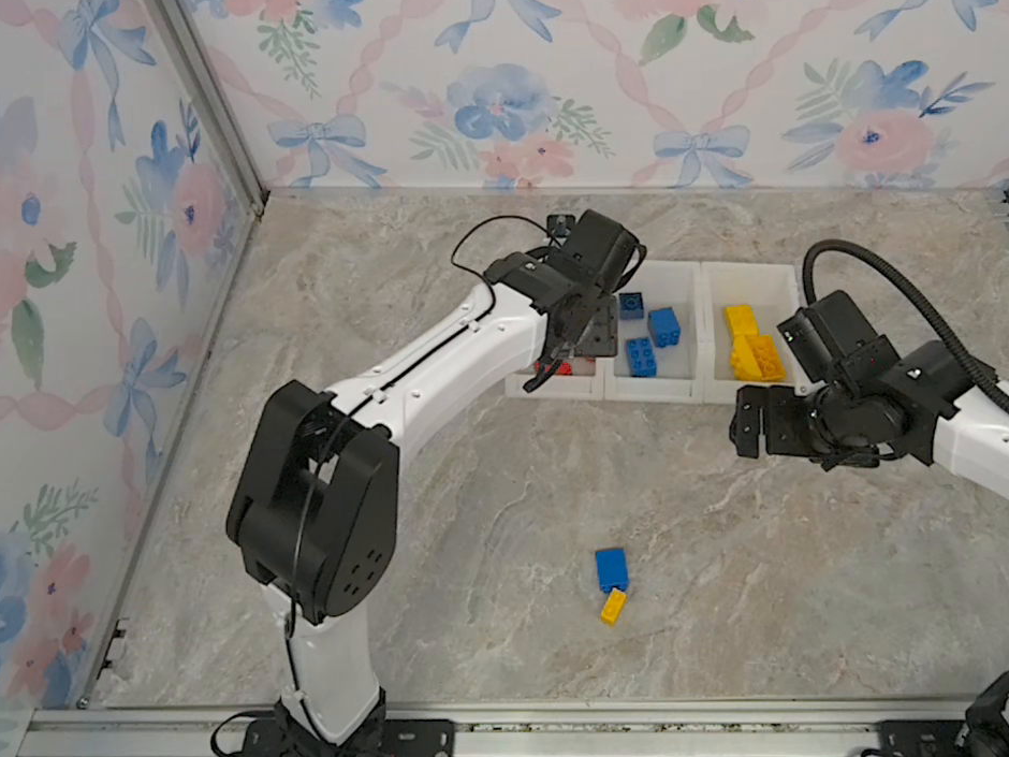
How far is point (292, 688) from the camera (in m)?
0.594
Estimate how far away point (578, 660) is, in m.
0.817
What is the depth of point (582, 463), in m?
0.957
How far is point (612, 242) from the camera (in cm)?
71.7
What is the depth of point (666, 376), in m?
1.023
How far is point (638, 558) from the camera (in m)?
0.881
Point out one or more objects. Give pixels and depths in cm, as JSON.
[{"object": "blue lego brick", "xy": [643, 363], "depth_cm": 101.8}, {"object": "blue lego brick", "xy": [664, 322], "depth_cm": 105.2}, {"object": "yellow lego brick", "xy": [744, 322], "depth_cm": 106.0}, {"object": "blue lego brick", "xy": [614, 569], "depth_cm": 87.0}]
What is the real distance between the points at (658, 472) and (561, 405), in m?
0.146
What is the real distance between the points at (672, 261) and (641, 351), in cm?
18.0
